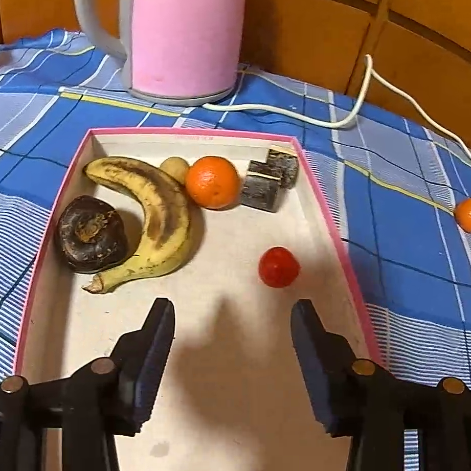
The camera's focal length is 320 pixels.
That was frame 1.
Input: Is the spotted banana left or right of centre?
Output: left
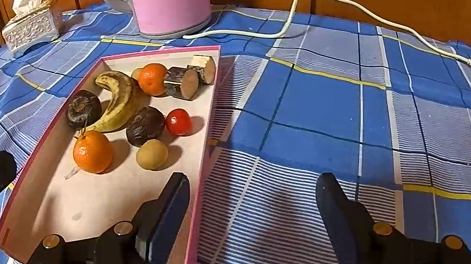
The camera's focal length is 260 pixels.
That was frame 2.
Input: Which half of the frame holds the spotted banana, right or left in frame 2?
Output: left
